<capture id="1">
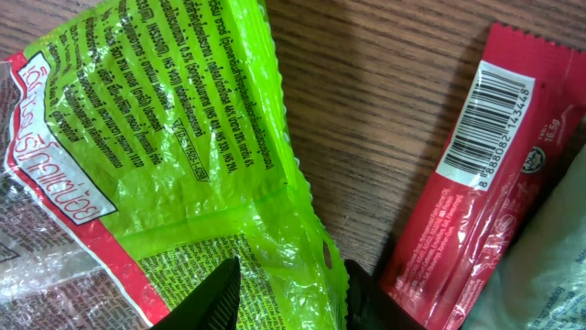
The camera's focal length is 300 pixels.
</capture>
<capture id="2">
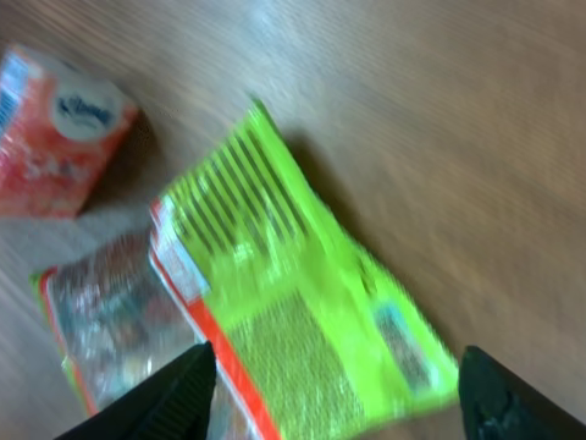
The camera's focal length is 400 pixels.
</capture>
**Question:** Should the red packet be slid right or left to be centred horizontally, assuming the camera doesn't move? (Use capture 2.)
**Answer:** Right

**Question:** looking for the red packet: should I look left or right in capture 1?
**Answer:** Right

